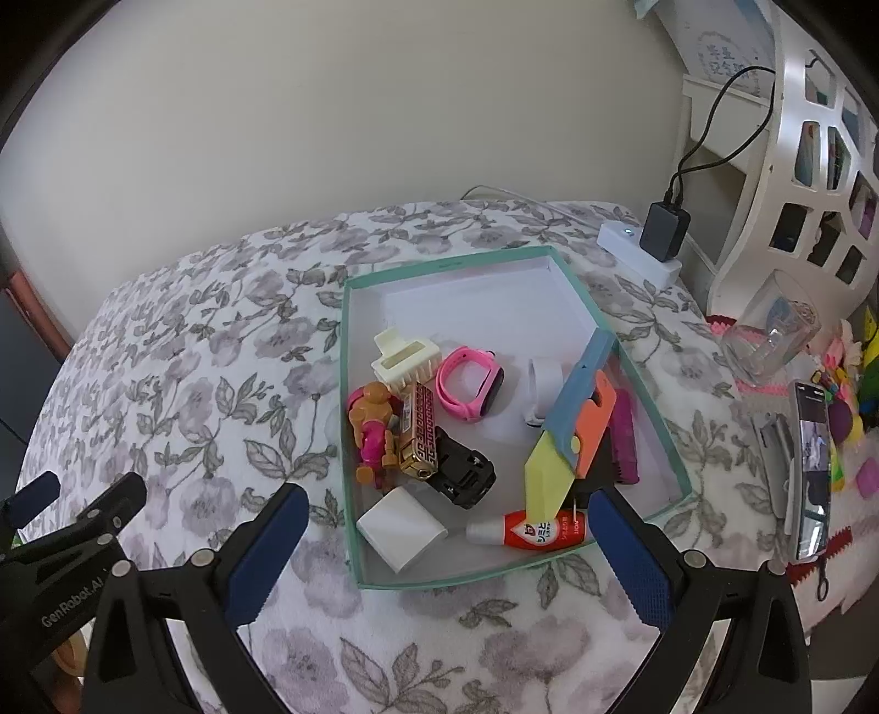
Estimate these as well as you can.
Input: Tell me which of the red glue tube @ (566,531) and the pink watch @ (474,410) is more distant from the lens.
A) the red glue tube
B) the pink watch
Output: B)
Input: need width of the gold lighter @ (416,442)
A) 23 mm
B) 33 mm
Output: A)
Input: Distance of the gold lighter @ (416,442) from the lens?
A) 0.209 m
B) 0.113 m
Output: A)
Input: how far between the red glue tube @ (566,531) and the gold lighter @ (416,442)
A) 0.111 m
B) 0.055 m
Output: A)
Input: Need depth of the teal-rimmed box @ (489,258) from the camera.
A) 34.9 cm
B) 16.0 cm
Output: A)
